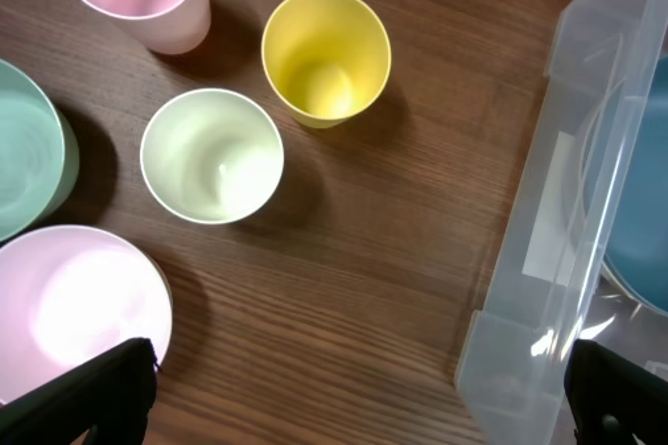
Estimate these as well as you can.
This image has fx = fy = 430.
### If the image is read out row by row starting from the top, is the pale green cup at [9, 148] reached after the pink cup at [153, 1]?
Yes

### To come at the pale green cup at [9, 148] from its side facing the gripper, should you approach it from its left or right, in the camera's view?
Right

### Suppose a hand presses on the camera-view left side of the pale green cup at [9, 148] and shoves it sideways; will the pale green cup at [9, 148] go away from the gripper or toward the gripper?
Toward the gripper

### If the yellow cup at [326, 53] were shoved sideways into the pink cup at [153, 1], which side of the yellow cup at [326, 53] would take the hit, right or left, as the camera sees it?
Left

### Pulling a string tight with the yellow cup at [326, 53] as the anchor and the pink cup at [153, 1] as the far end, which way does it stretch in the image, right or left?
Left

